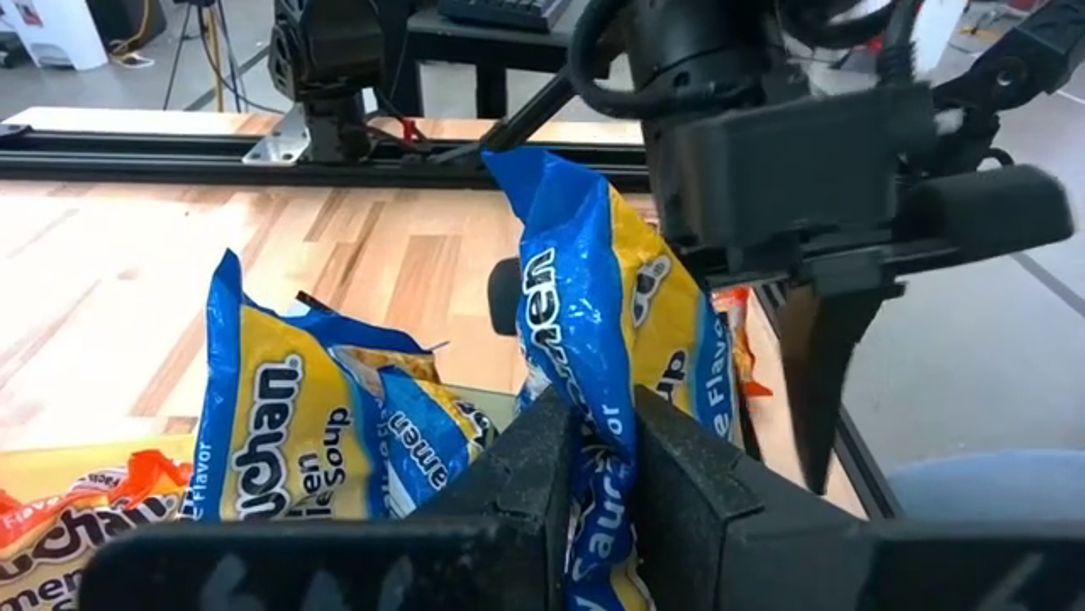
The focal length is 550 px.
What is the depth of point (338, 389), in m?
0.166
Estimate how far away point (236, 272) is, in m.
0.149
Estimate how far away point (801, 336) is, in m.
0.194
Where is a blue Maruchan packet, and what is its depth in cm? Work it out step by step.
Location: (314, 372)
Edge pixels: (207, 385), (485, 418)
Size in pixels = √((485 − 207)² + (418 − 385)²) = 280 px
Real size ≈ 8.1 cm
Distance from the camera = focal length × real size ÷ size in pixels = 550 × 8.1 ÷ 280 = 15.9 cm
